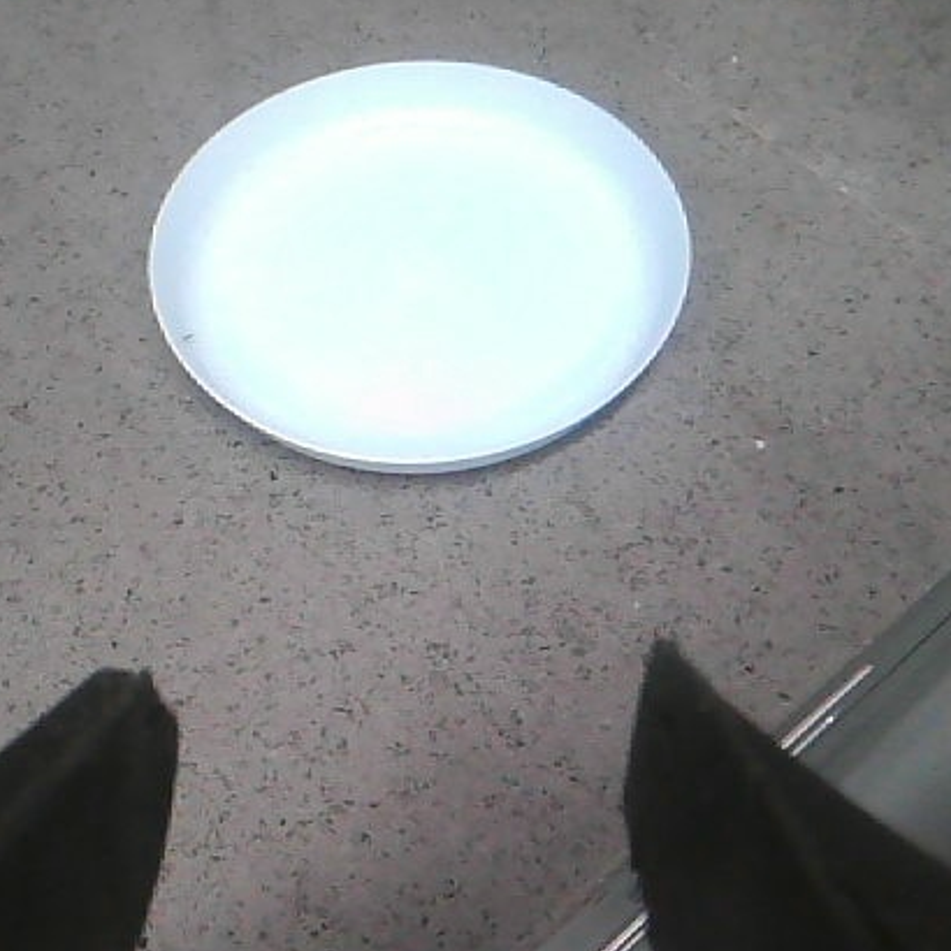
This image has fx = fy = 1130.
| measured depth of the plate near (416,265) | 40.4 cm |
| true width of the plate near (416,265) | 18.2 cm |
